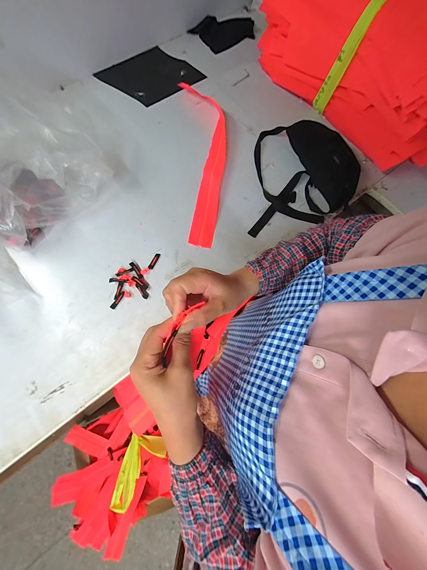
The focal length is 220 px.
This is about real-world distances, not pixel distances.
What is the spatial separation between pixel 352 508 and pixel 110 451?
0.985 meters

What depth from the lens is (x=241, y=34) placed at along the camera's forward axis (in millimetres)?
820

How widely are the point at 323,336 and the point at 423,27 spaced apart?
28.00 inches

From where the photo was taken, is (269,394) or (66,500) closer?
(269,394)

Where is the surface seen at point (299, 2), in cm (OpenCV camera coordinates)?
(21.0, -69.0, 52.8)

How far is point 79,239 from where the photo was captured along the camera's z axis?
55.3 centimetres

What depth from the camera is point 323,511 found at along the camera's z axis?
0.144 meters

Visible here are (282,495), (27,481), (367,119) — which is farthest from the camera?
(27,481)

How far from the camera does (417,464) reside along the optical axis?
0.119 meters

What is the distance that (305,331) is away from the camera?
0.217 m

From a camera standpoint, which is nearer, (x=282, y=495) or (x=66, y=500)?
(x=282, y=495)

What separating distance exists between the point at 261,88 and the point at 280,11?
0.156 metres

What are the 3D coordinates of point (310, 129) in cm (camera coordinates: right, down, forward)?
(25.6, -41.1, 57.0)

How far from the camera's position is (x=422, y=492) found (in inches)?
4.33

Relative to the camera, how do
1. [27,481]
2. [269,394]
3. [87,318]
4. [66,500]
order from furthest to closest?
[27,481], [66,500], [87,318], [269,394]

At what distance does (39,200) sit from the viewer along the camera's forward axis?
514 mm

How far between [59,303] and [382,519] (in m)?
0.604

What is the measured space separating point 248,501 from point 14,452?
48.8 centimetres

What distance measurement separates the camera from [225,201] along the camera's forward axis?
0.591m

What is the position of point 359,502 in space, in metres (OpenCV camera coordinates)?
(0.093, 0.138, 0.137)

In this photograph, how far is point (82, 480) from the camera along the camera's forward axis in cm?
78.0

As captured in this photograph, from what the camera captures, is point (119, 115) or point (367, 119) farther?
point (119, 115)

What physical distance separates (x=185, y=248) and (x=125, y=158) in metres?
0.334
